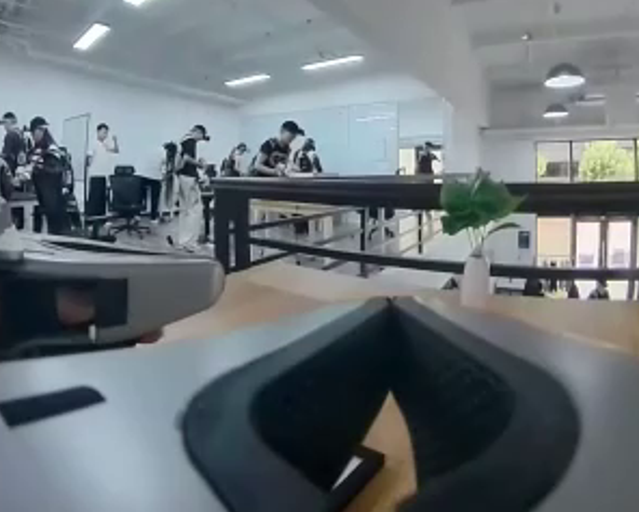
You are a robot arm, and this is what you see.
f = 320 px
Q1. Estimate the true distance between the point at (616, 132) and the point at (592, 128). (in feet)
A1. The estimated distance from the point at (592, 128) to the point at (616, 132) is 1.6 ft.

Q2. What's the distance from my viewpoint to the point at (594, 35)? (in feet)
A2. Seen from the camera, the point at (594, 35) lies at a depth of 9.4 ft.

Q3. The green plant near (473, 225) is how far from the camera? (in feet)
Write "None" for anything that's not in the picture.
A3. Measured from the camera, the green plant near (473, 225) is 1.7 ft away.

